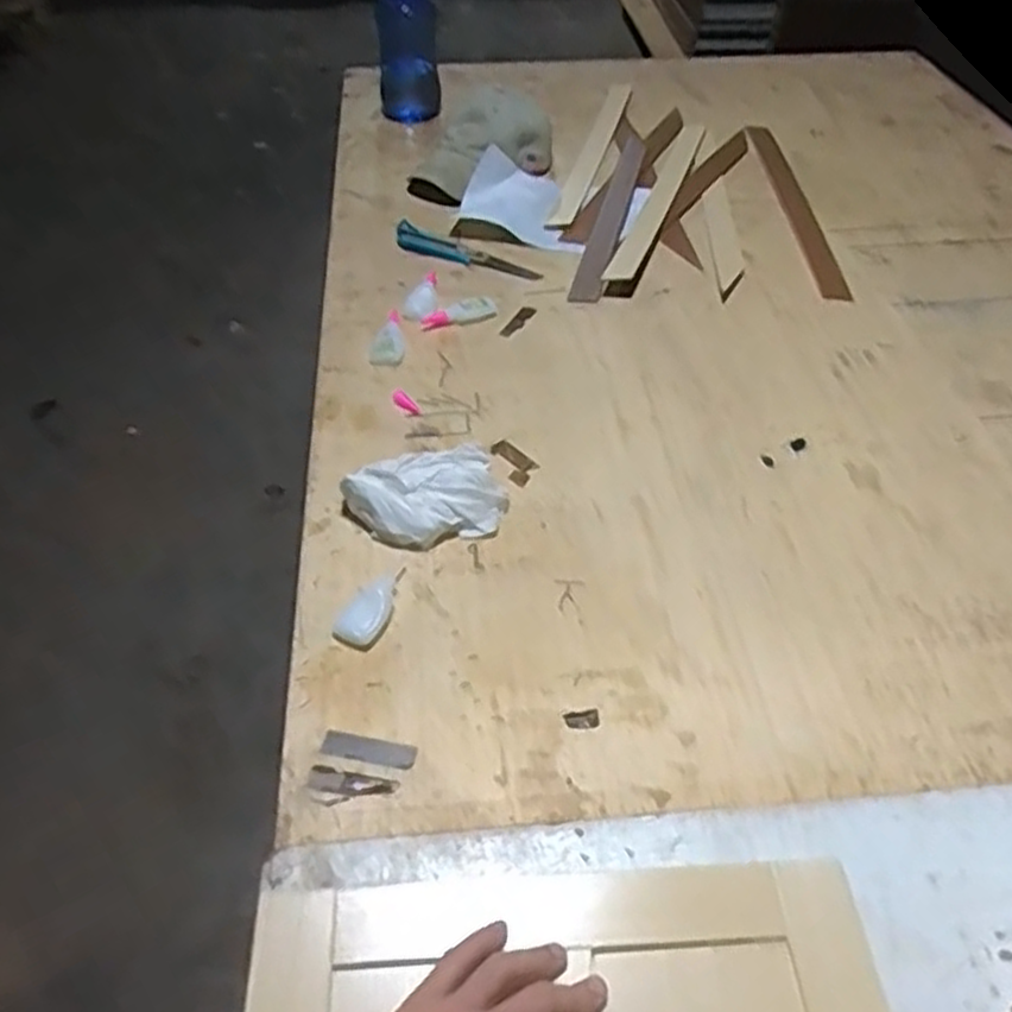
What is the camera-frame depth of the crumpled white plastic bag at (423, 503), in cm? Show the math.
Edges: (350, 514), (498, 483)
Actual size across the view ≈ 15.5 cm
Size in the image = √((498 - 350)² + (514 - 483)²) = 151 px
Focal length ≈ 860 px
Distance = focal length · actual size / size in the image = 860 · 15.5 / 151 = 88.3 cm
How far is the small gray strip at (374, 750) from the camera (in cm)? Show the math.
Edges: (323, 741), (415, 759)
Actual size across the view ≈ 7.7 cm
Size in the image = √((415 - 323)² + (759 - 741)²) = 94 px
Distance = focal length · actual size / size in the image = 860 · 7.7 / 94 = 70.4 cm
